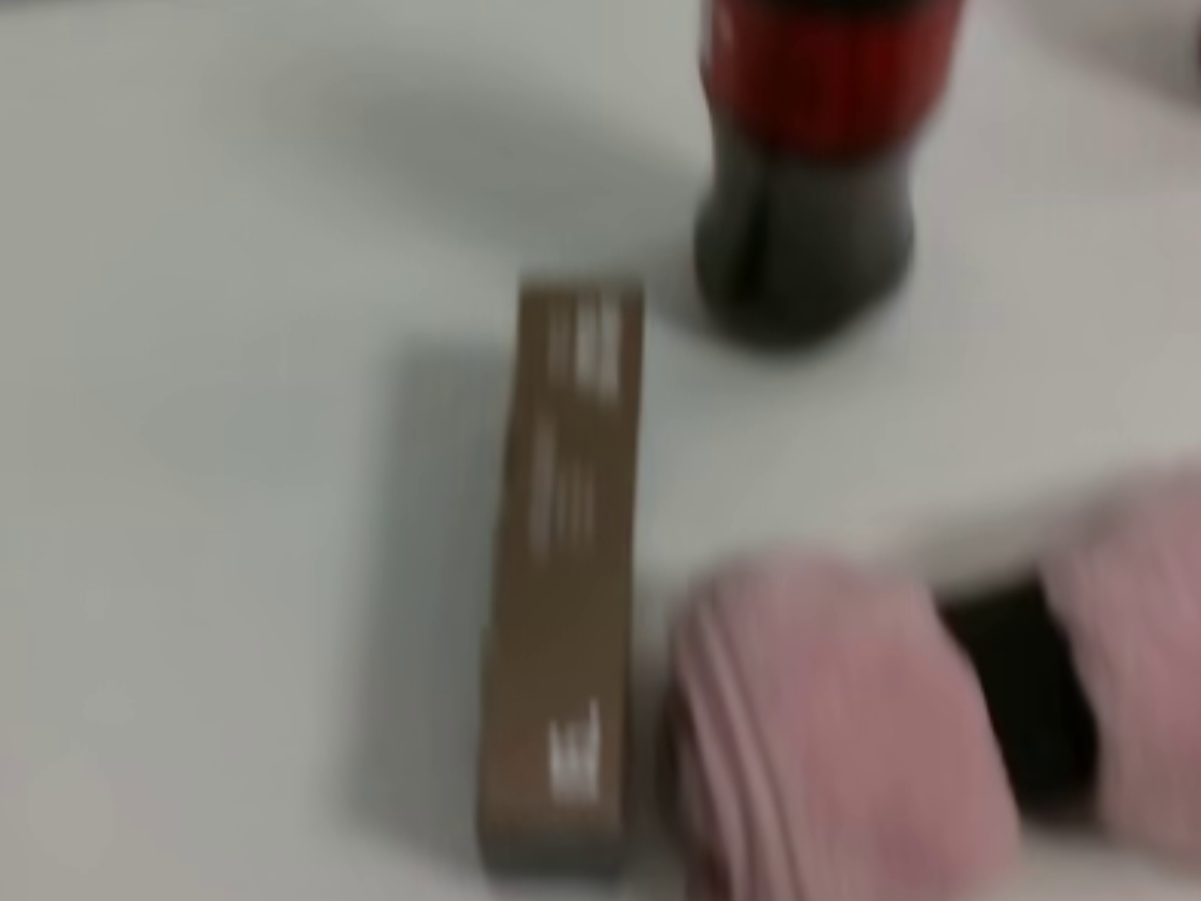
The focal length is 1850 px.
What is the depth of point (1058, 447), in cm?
50.7
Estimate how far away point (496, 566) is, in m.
0.433
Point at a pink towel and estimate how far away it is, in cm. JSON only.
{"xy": [841, 795], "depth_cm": 39.1}
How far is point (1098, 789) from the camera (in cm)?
42.0
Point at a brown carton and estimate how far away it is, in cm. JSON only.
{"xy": [563, 551], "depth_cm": 43.3}
